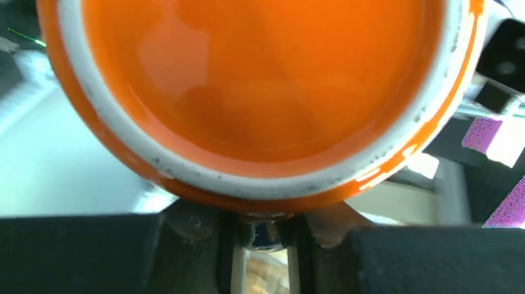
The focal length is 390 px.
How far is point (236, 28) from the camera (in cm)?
9.5
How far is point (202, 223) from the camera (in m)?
0.07
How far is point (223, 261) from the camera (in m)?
0.08
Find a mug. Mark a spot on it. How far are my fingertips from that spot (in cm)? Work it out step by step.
Where the fingertips would meet: pixel (268, 155), depth ~ 14.9 cm
Mug: pixel (264, 30), depth ~ 9.6 cm
Ahead = object depth - fingertip depth = 9.6 - 14.9 = -5.3 cm
Right of the fingertips ~ 0.0 cm
Down from the fingertips ~ -3.8 cm
Total distance = sqrt(ahead**2 + right**2 + down**2) = sqrt((-5.3)**2 + 0.0**2 + (-3.8)**2) = 6.5 cm
